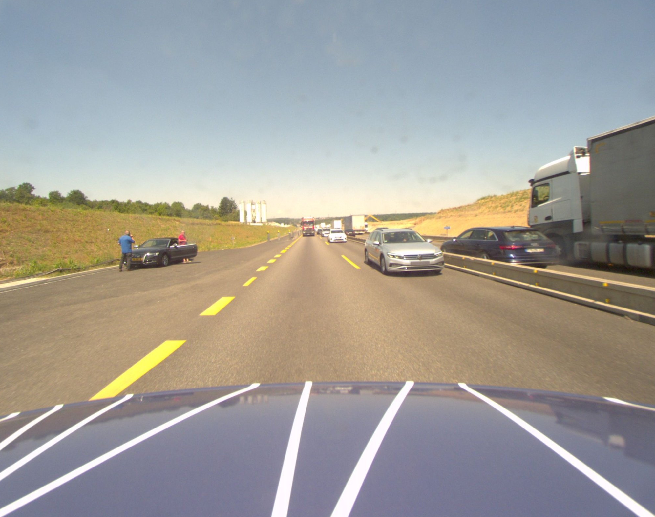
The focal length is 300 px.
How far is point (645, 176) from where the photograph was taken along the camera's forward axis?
7879 mm

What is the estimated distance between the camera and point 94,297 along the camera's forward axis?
26.2 feet

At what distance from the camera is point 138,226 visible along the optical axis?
74.0 ft

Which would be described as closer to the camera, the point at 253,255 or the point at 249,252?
the point at 253,255

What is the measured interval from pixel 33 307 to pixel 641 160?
15615 mm

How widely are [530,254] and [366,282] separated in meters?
4.27

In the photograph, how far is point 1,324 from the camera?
5709 mm

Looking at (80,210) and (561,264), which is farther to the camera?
(80,210)

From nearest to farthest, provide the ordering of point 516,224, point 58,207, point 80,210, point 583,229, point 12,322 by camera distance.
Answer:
point 12,322, point 583,229, point 58,207, point 80,210, point 516,224

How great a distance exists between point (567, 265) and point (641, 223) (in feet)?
7.43

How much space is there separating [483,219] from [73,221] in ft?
239

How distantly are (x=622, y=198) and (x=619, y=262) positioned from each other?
175 cm

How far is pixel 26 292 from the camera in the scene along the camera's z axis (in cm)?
887

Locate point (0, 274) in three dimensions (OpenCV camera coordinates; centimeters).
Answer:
(-1245, 61, 1065)

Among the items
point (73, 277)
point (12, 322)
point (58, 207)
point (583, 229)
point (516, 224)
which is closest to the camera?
point (12, 322)

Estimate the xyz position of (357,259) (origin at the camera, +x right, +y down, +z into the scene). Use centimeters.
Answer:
(148, -2, 1556)

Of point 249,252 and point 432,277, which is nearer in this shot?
point 432,277

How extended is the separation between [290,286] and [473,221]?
72441mm

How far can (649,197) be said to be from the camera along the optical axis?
25.7 ft

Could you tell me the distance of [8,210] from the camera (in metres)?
13.7

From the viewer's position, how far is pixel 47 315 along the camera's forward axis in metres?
6.27

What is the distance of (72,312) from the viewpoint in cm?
647

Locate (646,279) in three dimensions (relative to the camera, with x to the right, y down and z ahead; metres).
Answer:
(8.47, 0.51, 8.64)
